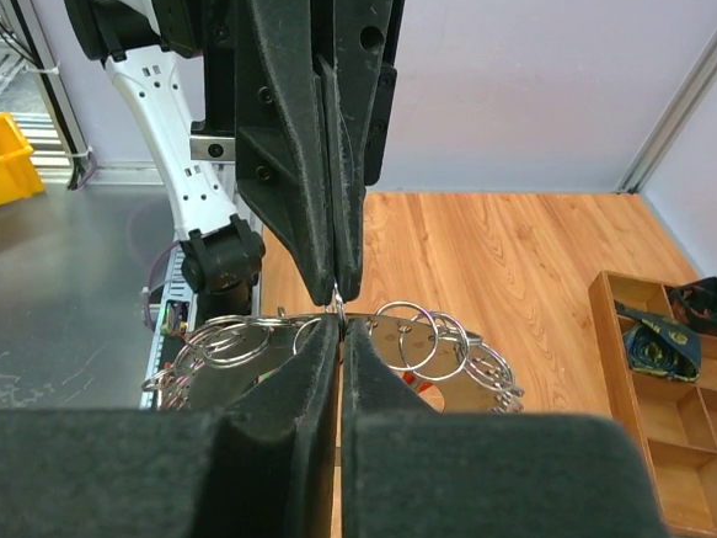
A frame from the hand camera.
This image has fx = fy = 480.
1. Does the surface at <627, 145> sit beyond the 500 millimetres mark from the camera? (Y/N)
Y
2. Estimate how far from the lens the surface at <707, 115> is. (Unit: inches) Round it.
31
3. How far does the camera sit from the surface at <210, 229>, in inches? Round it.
20
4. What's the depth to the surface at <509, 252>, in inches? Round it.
30
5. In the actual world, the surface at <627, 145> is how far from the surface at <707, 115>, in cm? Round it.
13
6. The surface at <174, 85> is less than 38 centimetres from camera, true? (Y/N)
N
